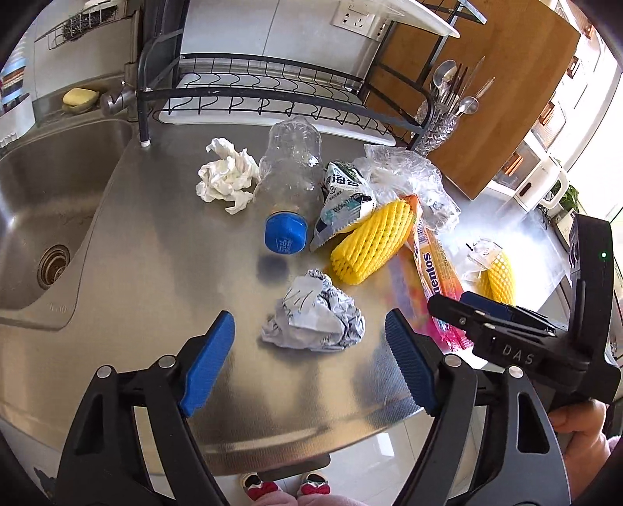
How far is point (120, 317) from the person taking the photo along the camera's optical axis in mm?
123

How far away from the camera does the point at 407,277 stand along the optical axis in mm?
221

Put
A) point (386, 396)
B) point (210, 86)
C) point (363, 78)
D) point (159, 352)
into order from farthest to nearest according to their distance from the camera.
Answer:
point (363, 78), point (210, 86), point (386, 396), point (159, 352)

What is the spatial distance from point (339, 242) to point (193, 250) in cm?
12.6

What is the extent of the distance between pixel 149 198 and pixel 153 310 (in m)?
0.112

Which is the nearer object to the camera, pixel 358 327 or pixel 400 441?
pixel 358 327

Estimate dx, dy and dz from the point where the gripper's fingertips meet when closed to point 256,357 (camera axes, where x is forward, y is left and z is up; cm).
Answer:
(1.2, 3.5, -3.5)

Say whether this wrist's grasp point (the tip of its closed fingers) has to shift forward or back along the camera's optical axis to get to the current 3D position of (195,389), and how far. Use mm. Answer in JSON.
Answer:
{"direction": "back", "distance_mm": 69}

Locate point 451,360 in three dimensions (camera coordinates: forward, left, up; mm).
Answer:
(66, -48, -38)

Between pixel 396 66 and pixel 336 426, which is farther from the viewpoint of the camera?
pixel 396 66

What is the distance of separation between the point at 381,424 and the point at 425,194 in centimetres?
23.6

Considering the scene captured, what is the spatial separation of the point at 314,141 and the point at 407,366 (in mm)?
208

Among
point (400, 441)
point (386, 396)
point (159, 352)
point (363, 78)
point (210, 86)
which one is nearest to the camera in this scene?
point (159, 352)

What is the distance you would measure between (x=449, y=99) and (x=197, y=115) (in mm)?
363

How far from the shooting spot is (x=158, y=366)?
62 millimetres

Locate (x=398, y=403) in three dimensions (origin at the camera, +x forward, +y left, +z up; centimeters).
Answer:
(14.6, -6.6, -11.7)

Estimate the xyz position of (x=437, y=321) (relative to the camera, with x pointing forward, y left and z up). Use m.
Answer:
(0.190, -0.115, -0.065)

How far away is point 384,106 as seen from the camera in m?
0.400

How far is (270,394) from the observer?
131mm

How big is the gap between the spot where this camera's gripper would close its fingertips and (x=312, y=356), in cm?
4.4

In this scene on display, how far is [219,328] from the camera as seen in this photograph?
0.091 meters

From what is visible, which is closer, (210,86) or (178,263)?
(178,263)

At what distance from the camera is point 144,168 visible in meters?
0.202

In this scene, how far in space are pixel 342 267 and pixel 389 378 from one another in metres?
0.096

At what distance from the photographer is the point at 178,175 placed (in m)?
0.209

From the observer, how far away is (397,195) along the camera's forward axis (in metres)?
0.250

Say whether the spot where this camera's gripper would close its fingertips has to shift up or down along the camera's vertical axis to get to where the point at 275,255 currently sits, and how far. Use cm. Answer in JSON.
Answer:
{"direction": "up", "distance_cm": 3.1}
